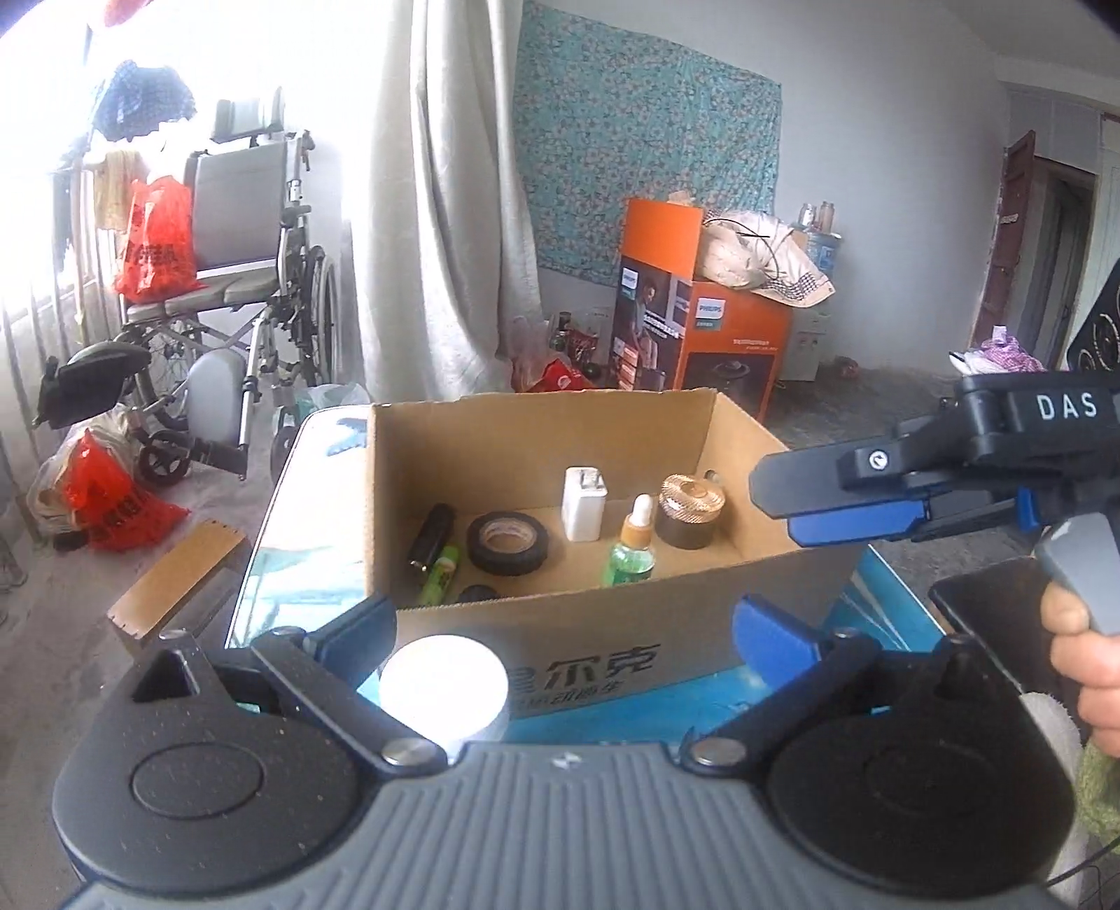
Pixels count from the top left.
Moving the green dropper bottle at [631, 543] horizontally to reach the black cylinder: right or left?
left
Is the green dropper bottle at [631, 543] sitting left or right of the white-capped bottle at [445, 690] in the photo?
right
If the gripper fingers can only open to 2 cm, is the white plug adapter too wide to fit between them?
yep
To reach the white plug adapter, which vertical direction in the picture must the white-capped bottle at [445, 690] travel?
up
